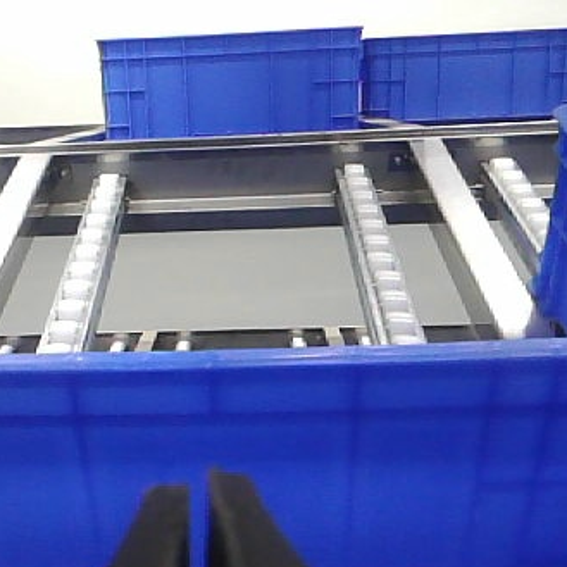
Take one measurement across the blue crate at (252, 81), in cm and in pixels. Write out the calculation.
Actual size ≈ 41.7 cm
Edges: (104, 91), (357, 77)
Apparent size = sqrt((357 - 104)^2 + (91 - 77)^2) = 253 px
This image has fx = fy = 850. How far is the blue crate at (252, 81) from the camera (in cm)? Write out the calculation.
Depth = focal length * actual size / apparent size = 850 * 41.7 / 253 = 140.1 cm
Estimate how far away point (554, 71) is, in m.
1.680
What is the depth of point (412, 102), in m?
1.730
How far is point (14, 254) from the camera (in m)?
0.874
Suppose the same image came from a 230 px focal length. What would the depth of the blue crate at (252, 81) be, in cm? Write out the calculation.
Depth = focal length * actual size / apparent size = 230 * 41.7 / 253 = 37.9 cm
